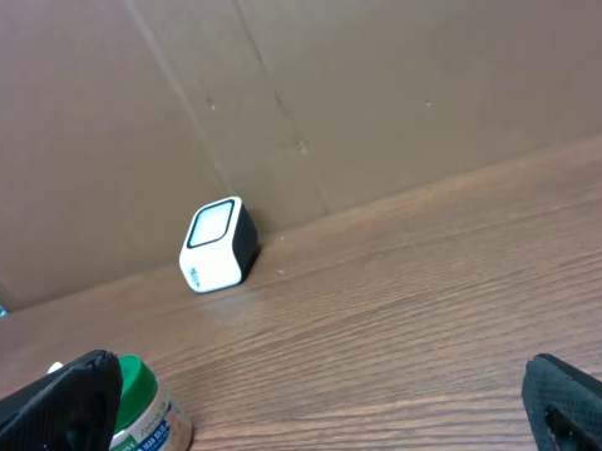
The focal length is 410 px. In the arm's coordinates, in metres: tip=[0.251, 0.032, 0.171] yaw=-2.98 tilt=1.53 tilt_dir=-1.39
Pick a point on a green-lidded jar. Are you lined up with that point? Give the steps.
Green-lidded jar: at (152, 426)
Spot straight below the gripper: below the picture
Offset right in the picture ≈ -0.206 m
Offset up in the picture ≈ 0.137 m
Picture right, in the arm's axes = (cos(yaw), sin(yaw)) = (cos(-2.98), sin(-2.98)) = (-0.987, -0.161)
Picture up, in the arm's axes = (-sin(yaw), cos(yaw)) = (0.161, -0.987)
Move = offset right × picture right + offset up × picture up = -0.206 × (-0.987, -0.161) + 0.137 × (0.161, -0.987) = (0.225, -0.102) m
Target = tip + move = (0.251, 0.032) + (0.225, -0.102) = (0.476, -0.070) m
Distance to move = √(0.225² + (-0.102)²) = 0.247 m
Lined up (within 0.02 m)? 0.247 ≥ 0.02, so no
